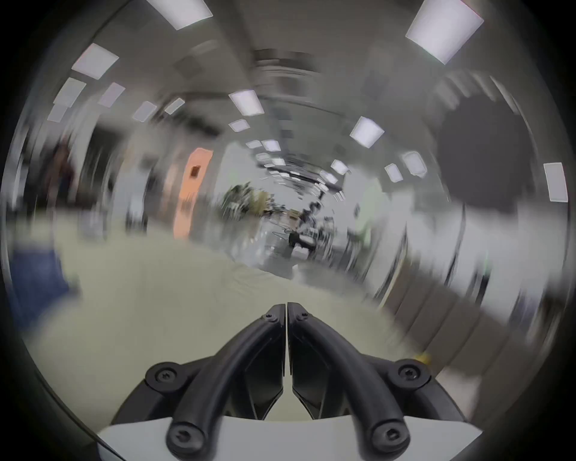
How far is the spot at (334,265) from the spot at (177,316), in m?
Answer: About 3.983m
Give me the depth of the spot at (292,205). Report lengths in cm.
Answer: About 654.2cm
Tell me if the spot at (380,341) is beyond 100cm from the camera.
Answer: No
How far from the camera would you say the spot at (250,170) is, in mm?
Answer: About 6527mm
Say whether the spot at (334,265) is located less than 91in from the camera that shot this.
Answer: No
